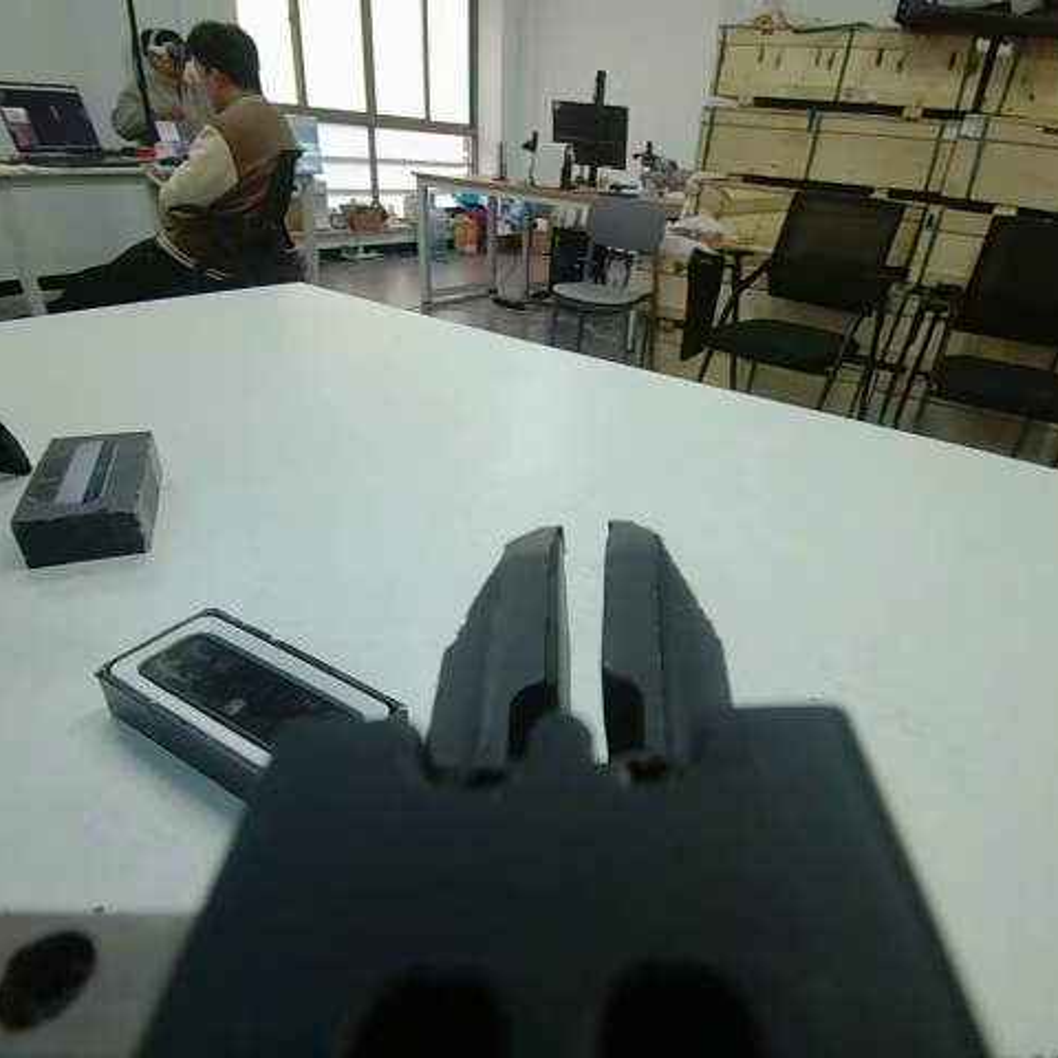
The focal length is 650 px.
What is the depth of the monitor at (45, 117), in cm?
228.5
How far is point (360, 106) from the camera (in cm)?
418.7
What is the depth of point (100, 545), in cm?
33.4
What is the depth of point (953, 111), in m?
2.345
